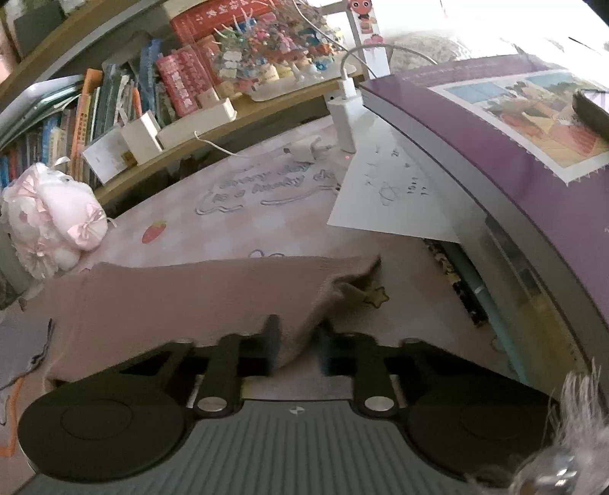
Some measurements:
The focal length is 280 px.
Is the spot at (x=214, y=239) nearer to the point the photo was taken from than the spot at (x=513, y=204)? True or false? false
The spot at (x=300, y=371) vs the spot at (x=488, y=78): how much deeper into the scene is the first? Report lengths in inches. 2.3 inches
Between the spot at (x=436, y=273) and the spot at (x=305, y=223), what's closest to the camera? the spot at (x=436, y=273)
Say the depth of the spot at (x=362, y=281). Report lengths in inches. 6.7 inches
